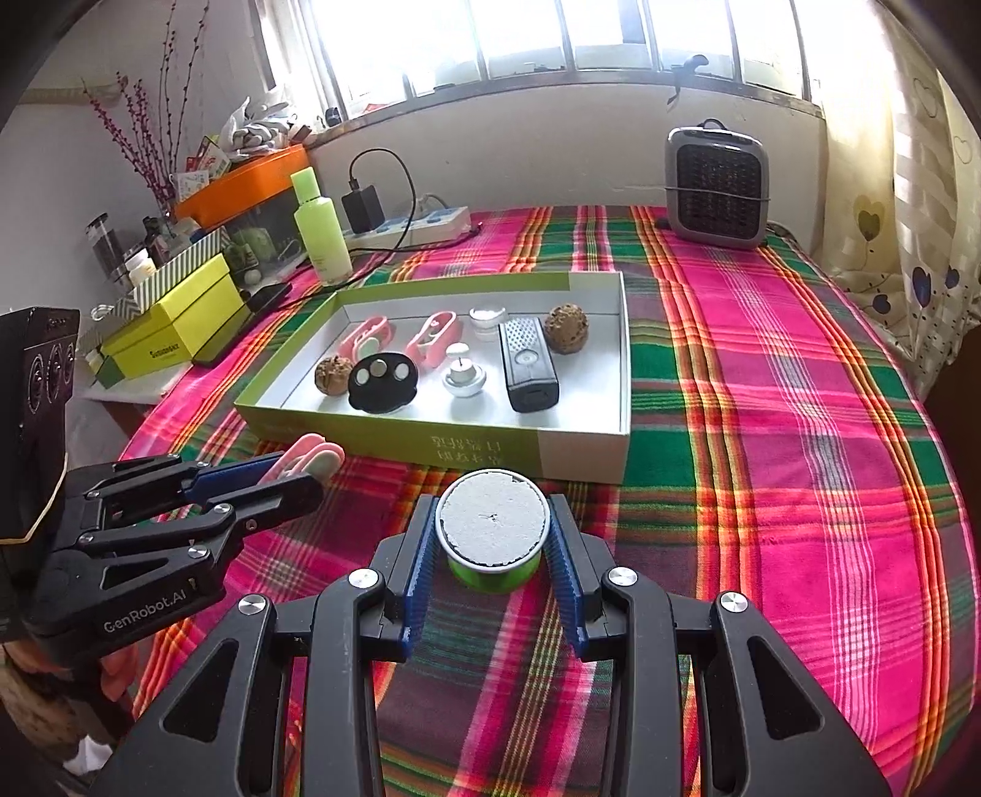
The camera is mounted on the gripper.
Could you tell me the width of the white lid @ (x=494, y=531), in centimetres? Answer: About 3.4 cm
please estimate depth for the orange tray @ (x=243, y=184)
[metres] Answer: About 0.437 m
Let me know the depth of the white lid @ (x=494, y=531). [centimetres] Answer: About 10.5 cm
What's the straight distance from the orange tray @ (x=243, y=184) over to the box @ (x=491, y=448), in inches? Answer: About 24.4 in
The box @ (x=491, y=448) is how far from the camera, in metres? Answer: About 0.167 m
